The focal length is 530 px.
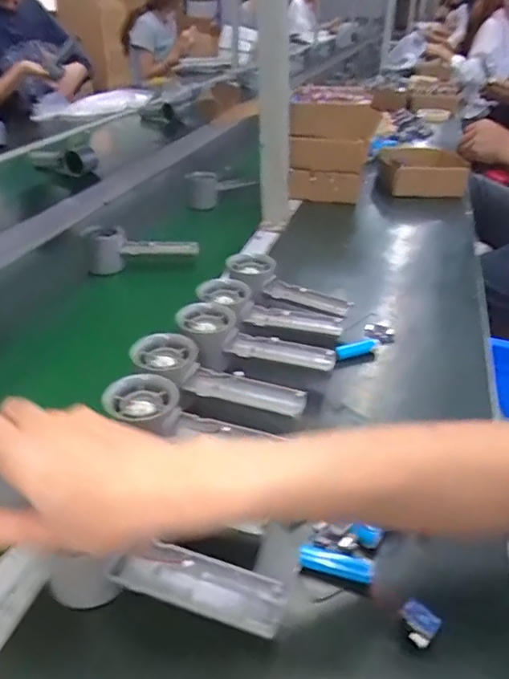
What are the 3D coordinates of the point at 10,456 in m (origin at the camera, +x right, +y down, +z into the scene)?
(-0.124, 0.059, 0.269)

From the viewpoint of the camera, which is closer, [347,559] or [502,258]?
[347,559]

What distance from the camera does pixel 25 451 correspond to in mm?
268

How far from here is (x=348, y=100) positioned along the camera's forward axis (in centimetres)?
88.3

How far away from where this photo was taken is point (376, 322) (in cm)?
60.7

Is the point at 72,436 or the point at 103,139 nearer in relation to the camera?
the point at 72,436

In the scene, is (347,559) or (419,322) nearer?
(347,559)

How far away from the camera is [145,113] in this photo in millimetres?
1539

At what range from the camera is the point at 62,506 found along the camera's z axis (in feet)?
0.844

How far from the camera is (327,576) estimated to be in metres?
0.359

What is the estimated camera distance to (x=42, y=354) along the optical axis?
82.5 centimetres

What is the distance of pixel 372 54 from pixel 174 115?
127.6cm

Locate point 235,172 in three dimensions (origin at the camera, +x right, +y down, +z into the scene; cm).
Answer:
(-3.4, -30.6, 96.8)

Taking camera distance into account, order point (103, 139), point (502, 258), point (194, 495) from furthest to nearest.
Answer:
point (103, 139) → point (502, 258) → point (194, 495)

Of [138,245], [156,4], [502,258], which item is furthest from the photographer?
[156,4]

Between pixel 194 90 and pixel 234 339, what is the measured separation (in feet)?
4.828

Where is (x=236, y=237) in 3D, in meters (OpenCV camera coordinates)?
(-0.032, -0.178, 0.927)

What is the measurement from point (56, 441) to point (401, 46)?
2320 mm

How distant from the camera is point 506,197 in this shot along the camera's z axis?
54.26 inches

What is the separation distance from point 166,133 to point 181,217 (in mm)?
748

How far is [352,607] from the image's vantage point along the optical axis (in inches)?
13.61

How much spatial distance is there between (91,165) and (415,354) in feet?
2.656

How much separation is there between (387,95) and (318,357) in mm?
1414
